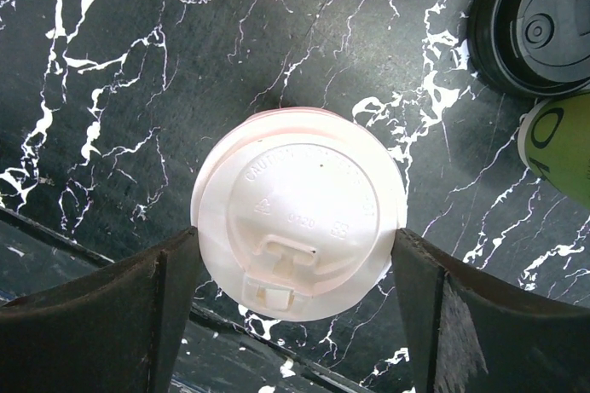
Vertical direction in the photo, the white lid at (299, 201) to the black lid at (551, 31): up.
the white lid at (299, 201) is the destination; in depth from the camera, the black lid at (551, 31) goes closer
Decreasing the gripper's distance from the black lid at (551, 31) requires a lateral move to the right.
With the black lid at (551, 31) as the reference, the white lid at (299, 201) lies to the left in the picture.
